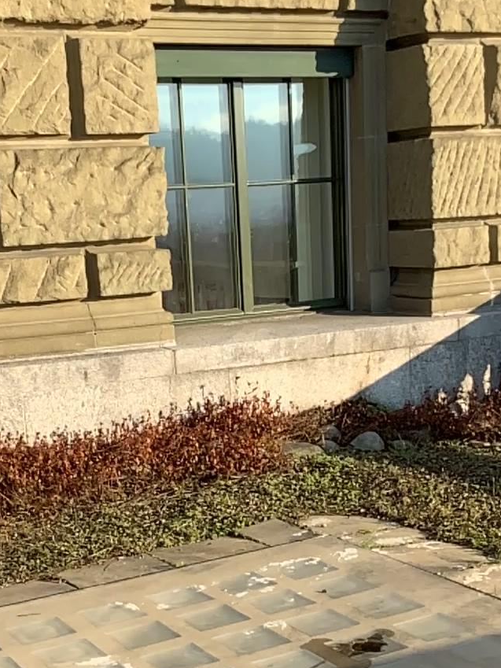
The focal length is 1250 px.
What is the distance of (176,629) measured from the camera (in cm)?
372

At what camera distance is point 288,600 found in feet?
12.9

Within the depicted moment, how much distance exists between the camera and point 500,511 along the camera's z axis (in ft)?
15.6

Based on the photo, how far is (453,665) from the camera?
10.9 ft

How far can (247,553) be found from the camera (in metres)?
4.45
